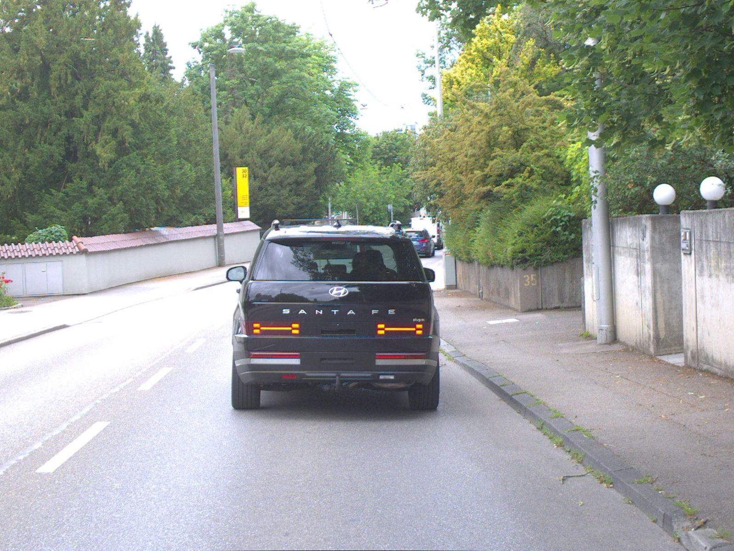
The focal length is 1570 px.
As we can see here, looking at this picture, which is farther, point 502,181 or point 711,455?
point 502,181

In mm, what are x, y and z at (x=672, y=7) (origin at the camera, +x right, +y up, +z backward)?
(1669, 1458, -8618)

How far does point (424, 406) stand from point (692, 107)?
20.3 ft

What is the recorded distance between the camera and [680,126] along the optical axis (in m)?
8.53

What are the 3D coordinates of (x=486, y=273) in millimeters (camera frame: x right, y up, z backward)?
(2925, 42, -38512)

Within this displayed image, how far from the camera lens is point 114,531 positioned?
8.87 metres

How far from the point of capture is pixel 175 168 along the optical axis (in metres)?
61.5

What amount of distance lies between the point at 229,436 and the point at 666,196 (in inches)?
398

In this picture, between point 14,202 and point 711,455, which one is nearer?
point 711,455

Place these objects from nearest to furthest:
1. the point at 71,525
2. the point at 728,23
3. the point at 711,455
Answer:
the point at 728,23 → the point at 71,525 → the point at 711,455

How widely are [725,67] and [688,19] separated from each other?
0.40m

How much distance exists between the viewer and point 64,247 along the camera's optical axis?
51878mm

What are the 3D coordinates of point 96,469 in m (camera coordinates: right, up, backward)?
(-1.94, -1.38, -11.24)

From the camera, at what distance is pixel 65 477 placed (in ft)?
35.5

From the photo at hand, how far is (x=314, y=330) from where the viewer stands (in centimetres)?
1310

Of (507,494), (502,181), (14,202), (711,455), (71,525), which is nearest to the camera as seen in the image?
(71,525)

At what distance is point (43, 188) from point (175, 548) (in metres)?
52.8

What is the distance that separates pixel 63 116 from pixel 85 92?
141 cm

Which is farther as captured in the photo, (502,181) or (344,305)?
(502,181)

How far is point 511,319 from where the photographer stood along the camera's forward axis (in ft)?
99.5

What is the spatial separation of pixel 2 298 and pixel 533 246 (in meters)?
20.3

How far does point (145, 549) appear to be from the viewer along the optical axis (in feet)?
27.0

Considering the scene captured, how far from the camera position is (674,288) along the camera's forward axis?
17.6 meters
